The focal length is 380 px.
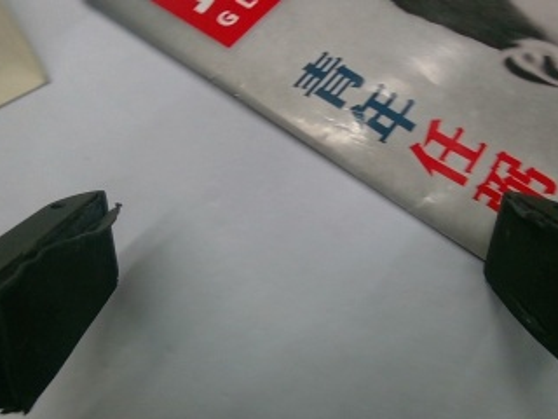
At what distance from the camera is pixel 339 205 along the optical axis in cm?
10.6

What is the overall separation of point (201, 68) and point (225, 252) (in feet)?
0.20

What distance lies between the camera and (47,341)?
0.06m

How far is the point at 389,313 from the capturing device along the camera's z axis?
0.10m

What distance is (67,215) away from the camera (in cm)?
7.3

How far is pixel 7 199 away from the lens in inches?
4.36

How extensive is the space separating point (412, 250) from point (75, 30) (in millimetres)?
136

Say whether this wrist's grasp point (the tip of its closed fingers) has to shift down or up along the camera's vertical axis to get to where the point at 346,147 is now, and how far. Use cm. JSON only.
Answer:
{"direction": "up", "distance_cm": 2.0}

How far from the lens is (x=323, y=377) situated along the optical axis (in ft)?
0.30

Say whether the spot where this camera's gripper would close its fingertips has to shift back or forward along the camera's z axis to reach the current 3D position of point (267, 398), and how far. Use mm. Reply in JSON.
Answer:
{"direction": "back", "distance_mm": 22}

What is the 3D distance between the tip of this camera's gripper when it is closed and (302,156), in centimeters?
1.8

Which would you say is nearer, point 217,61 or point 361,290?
point 361,290

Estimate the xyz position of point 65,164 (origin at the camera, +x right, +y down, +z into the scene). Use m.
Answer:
(-0.065, -0.014, 0.114)

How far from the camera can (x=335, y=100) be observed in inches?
4.64

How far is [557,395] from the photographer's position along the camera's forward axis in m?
0.08

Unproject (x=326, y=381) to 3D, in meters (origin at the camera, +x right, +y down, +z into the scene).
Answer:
(0.011, 0.041, 0.090)

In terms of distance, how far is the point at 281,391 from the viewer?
90mm

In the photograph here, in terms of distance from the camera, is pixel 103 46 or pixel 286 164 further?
pixel 103 46

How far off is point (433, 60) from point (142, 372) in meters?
0.12

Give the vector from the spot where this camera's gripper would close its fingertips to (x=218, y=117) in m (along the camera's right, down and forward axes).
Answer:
(-0.028, -0.031, 0.007)

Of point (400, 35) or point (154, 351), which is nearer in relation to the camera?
point (154, 351)

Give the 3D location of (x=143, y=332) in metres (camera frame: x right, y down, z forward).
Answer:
(-0.034, 0.031, 0.096)

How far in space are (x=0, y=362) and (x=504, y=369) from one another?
102mm

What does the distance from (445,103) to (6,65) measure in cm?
14.7
